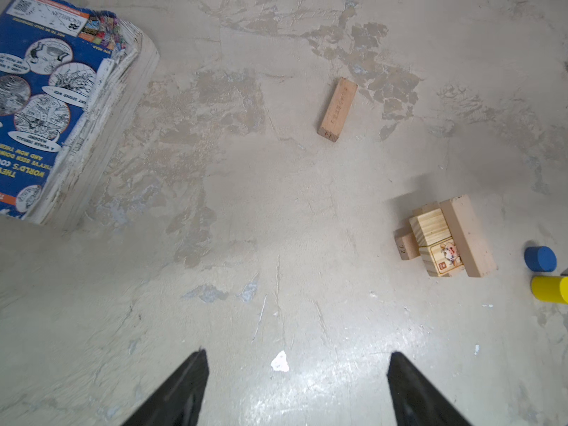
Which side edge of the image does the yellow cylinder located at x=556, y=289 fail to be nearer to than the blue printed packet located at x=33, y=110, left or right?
left
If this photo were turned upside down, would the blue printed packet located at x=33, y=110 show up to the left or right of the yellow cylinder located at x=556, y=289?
right
